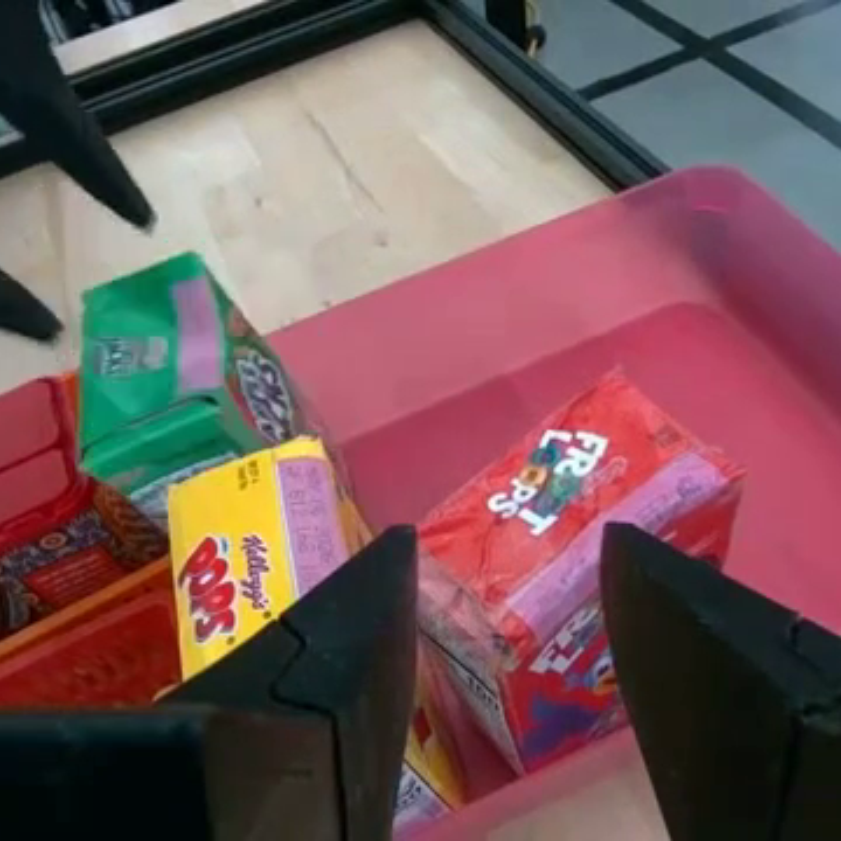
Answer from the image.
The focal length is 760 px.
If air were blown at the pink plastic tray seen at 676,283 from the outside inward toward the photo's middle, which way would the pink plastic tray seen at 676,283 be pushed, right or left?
left

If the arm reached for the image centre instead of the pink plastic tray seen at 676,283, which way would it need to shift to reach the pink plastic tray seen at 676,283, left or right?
right

